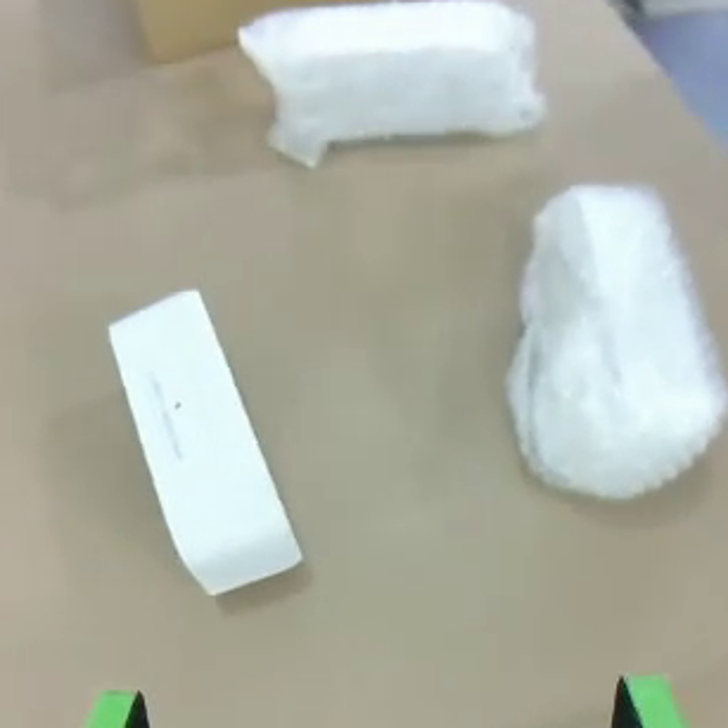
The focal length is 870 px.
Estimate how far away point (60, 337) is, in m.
0.480
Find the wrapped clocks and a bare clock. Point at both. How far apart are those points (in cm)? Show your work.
Wrapped clocks: at (392, 72), depth ≈ 48.2 cm
Bare clock: at (200, 437), depth ≈ 36.5 cm
Offset in the image plane ≈ 23.8 cm
Depth offset = 48.2 - 36.5 = 11.7 cm
Distance = sqrt(offset in the image plane^2 + depth offset^2) = sqrt(23.8^2 + 11.7^2) = 26.5 cm
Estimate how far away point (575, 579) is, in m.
0.405
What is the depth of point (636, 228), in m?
0.397
